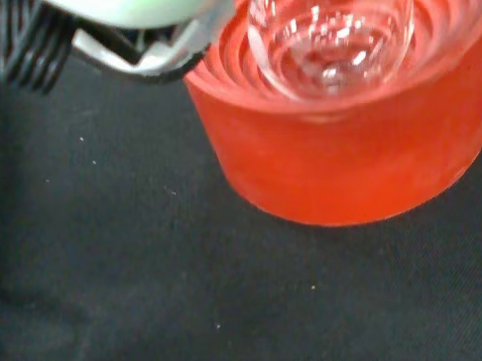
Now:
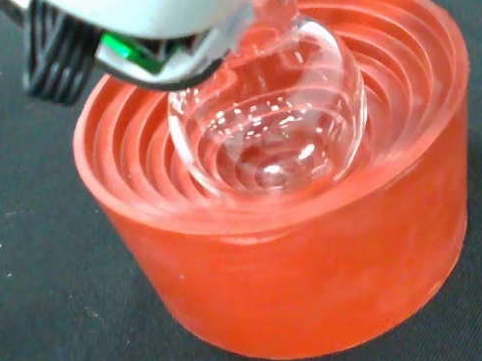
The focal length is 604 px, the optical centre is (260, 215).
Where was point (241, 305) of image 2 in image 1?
[307, 175]
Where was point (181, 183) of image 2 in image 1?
[254, 81]
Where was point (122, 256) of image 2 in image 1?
[191, 148]
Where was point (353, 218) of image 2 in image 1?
[406, 101]
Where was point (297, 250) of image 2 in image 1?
[359, 126]
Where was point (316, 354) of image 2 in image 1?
[362, 221]
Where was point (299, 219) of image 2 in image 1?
[364, 99]
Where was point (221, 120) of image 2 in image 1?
[293, 25]
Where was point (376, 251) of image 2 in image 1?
[419, 132]
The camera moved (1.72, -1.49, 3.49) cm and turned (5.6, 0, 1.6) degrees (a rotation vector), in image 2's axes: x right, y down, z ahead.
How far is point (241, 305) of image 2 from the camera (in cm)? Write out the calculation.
Same point in image 1: (307, 175)
Lens distortion: small
Corrected for the turn = (307, 175) rotated by (-5.6, 0, -1.6) degrees = (307, 233)
Shift in y = 233 - 305 = -72 px
Pixels from centre = 233 - 215 = 18 px
Depth = (focal length · move down - pixels from centre · move ahead) / shift = (604 · (-1.49) - 18 · 3.49) / (-72) = (-899.96 - 62.82) / (-72) = -962.78 / (-72) = 13.4 cm
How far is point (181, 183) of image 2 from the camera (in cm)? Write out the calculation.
Same point in image 1: (254, 81)
Lens distortion: small
Corrected for the turn = (254, 81) rotated by (-5.6, 0, -1.6) degrees = (251, 142)
Shift in x = 251 - 181 = 70 px
Pixels from centre = 251 - 260 = -9 px
Depth = (focal length · move right - pixels from centre · move ahead) / shift = (604 · 1.72 - (-9) · 3.49) / 70 = (1038.88 - (-31.41)) / 70 = 1070.29 / 70 = 15.3 cm
